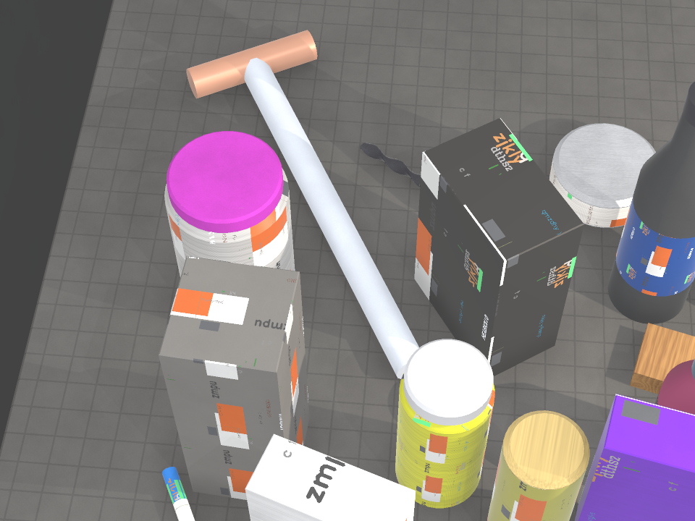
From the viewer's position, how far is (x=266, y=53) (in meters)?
1.140

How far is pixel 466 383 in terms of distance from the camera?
833mm

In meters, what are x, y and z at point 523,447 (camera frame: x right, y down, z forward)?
(0.107, 0.114, 0.817)

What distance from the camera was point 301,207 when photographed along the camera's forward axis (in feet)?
3.553

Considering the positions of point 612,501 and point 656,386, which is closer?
point 612,501

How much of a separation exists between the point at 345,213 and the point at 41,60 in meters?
0.667

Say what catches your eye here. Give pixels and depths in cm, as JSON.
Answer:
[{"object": "hammer", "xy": [311, 177], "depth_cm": 106.8}]

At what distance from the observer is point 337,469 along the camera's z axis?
2.481 ft

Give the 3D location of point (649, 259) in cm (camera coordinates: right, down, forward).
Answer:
(21.5, -0.1, 95.4)

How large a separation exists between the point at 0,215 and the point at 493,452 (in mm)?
721

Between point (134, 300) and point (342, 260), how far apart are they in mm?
164

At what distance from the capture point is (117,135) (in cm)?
112.5

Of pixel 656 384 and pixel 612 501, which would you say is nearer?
pixel 612 501

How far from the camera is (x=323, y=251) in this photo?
1059 millimetres

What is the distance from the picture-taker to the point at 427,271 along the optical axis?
1.007m

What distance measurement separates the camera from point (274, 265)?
0.961 m

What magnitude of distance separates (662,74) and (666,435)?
46.2 centimetres
